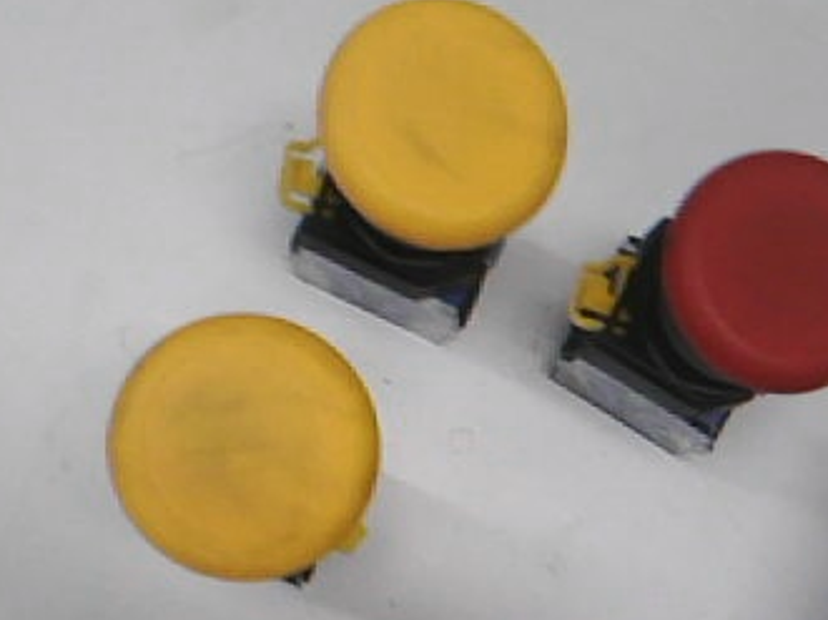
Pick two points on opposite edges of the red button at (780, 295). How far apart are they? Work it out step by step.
Actual span ≈ 3.8 cm
Edges: (780, 151), (780, 390)
Span in pixels = 390 - 151 = 239 px
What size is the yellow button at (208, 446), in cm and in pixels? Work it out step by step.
Actual span ≈ 3.7 cm
Edges: (111, 446), (377, 446)
Span in pixels = 377 - 111 = 266 px
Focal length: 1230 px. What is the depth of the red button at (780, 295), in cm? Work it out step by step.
Distance from the camera = focal length × actual span / span in pixels = 1230 × 3.8 / 239 = 19.6 cm
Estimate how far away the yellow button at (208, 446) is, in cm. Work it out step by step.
Distance from the camera = focal length × actual span / span in pixels = 1230 × 3.7 / 266 = 17.1 cm
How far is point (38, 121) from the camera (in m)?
0.246
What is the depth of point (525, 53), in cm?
18.7
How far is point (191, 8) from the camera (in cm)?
25.4
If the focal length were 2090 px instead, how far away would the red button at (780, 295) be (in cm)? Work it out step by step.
Distance from the camera = focal length × actual span / span in pixels = 2090 × 3.8 / 239 = 33.2 cm
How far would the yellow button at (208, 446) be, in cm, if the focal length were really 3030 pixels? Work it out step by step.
Distance from the camera = focal length × actual span / span in pixels = 3030 × 3.7 / 266 = 42.1 cm
